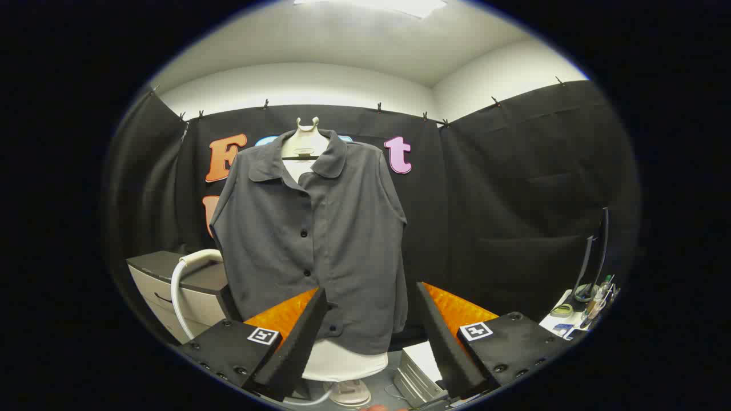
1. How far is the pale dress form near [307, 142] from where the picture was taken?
Around 0.433 m
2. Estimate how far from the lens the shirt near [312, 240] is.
Around 0.378 m
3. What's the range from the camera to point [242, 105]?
Around 0.922 m
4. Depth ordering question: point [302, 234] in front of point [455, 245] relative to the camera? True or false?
True
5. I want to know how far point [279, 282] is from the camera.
Around 0.345 m
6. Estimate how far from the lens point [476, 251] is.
Around 1.007 m
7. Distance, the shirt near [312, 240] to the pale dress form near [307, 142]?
Around 0.284 m
